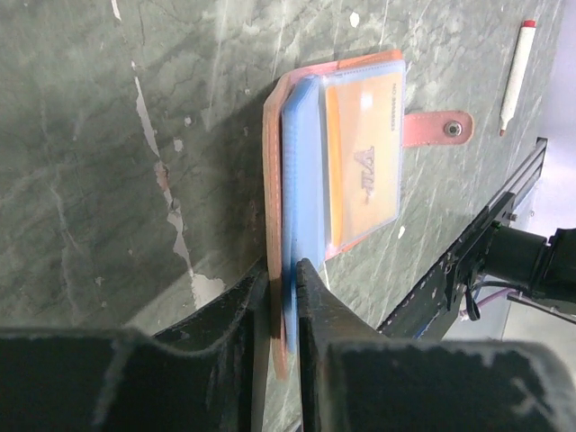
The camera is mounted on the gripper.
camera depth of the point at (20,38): 9.7 cm
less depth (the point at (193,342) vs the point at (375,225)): the point at (193,342)
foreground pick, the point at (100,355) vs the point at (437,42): the point at (100,355)
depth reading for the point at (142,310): 14.4 cm
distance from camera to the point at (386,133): 21.7 cm
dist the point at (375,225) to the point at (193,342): 18.2 cm
